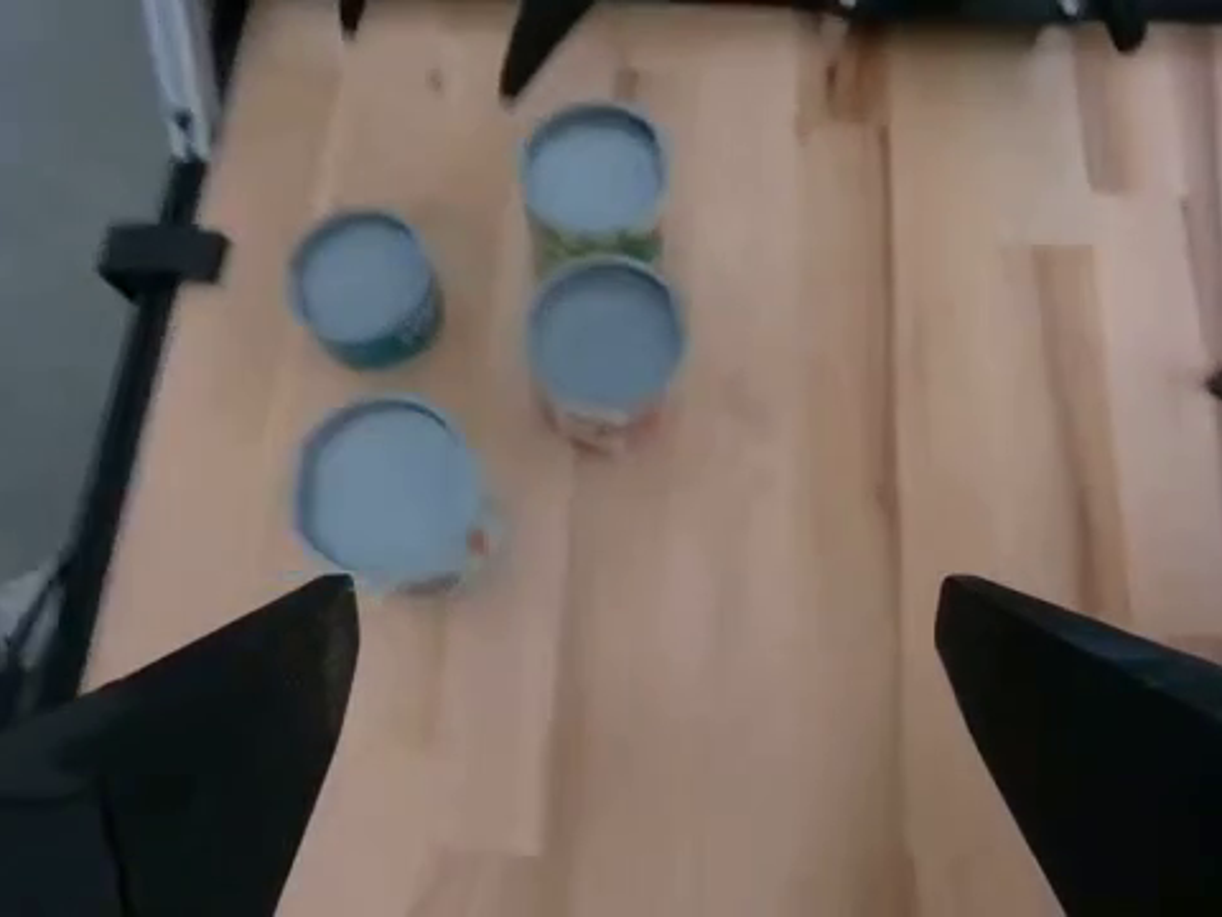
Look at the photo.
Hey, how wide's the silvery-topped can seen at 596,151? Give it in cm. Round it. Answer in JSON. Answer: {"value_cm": 6}
